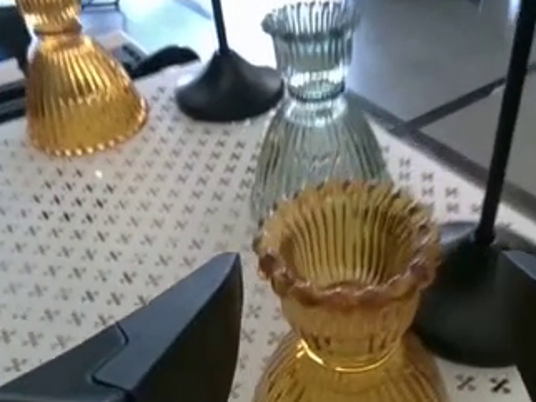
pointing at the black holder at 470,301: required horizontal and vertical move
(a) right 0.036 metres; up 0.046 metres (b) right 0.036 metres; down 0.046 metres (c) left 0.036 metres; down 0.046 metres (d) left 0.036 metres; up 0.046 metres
b
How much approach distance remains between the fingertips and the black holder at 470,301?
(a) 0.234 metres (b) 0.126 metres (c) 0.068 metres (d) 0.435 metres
c
